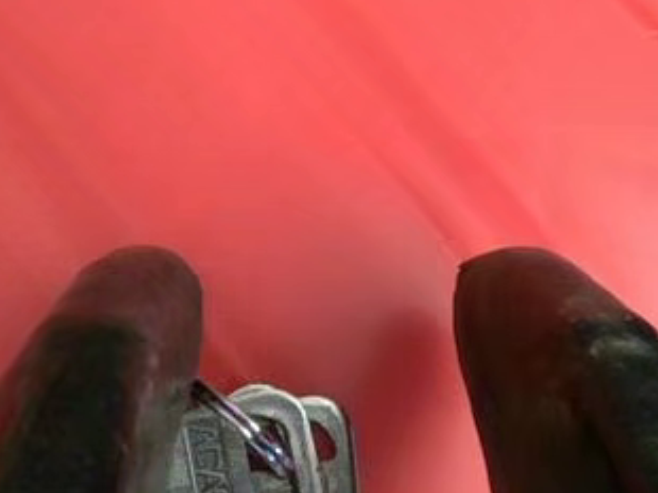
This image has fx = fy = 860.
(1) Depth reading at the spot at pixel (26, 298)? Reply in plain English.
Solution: Maybe 10.7 cm.
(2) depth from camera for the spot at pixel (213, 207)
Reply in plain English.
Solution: Close to 11.5 cm.
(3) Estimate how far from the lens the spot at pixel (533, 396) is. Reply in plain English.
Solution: 7.5 cm or so.
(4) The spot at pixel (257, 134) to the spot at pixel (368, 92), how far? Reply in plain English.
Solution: Looks like 1.8 cm.
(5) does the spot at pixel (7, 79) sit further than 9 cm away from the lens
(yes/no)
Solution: Yes.
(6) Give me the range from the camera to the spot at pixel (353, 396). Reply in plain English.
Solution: That's 11.1 cm.
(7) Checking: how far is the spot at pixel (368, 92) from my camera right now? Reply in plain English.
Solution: It's about 12.4 cm away.
